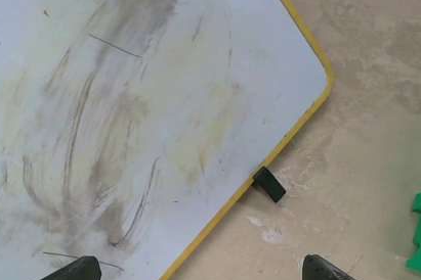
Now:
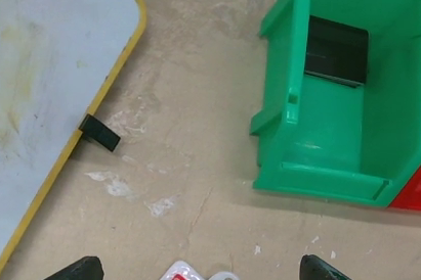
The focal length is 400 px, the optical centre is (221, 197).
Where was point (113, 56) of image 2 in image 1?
[295, 118]
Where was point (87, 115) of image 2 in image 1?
[262, 167]
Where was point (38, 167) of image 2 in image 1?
[211, 204]
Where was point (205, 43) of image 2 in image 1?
[382, 114]
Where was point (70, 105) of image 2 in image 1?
[249, 156]
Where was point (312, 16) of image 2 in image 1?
out of view
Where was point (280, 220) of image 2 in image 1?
out of view
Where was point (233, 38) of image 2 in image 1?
[411, 112]
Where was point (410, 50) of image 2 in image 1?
out of view
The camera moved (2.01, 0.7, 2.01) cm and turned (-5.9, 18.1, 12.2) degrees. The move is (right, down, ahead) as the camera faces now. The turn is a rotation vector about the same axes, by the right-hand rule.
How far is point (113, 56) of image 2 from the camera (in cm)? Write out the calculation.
Same point in image 1: (295, 118)
Lens distortion: small
Corrected for the turn = (295, 118) rotated by (5.9, -18.1, -12.2) degrees = (145, 74)
Disparity in x = 145 − 113 = 32 px
Pixels from centre = 145 − 221 = -76 px
Depth = (focal length × move right − pixels from centre × move ahead) ÷ disparity = (400 × 2.01 − (-76) × 2.01) ÷ 32 = (804 − (-152.76)) ÷ 32 = 956.76 ÷ 32 = 29.9 cm
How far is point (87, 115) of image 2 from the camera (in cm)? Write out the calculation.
Same point in image 1: (262, 167)
Lens distortion: small
Corrected for the turn = (262, 167) rotated by (5.9, -18.1, -12.2) degrees = (123, 130)
Disparity in x = 123 − 87 = 36 px
Pixels from centre = 123 − 221 = -98 px
Depth = (focal length × move right − pixels from centre × move ahead) ÷ disparity = (400 × 2.01 − (-98) × 2.01) ÷ 36 = (804 − (-196.98)) ÷ 36 = 1000.98 ÷ 36 = 27.8 cm
